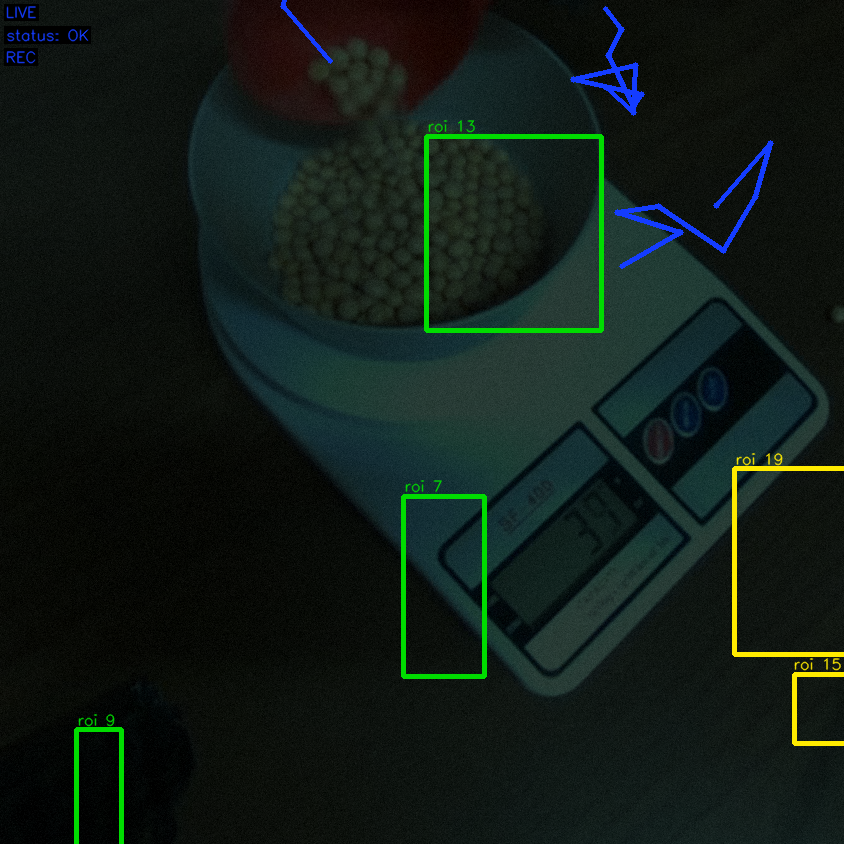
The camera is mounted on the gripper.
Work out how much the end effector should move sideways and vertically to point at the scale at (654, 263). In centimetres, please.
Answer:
4.5 centimetres to the right, 0.2 centimetres up
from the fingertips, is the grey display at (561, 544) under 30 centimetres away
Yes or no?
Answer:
Yes
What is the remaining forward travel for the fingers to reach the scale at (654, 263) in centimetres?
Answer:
Around 23.1 centimetres
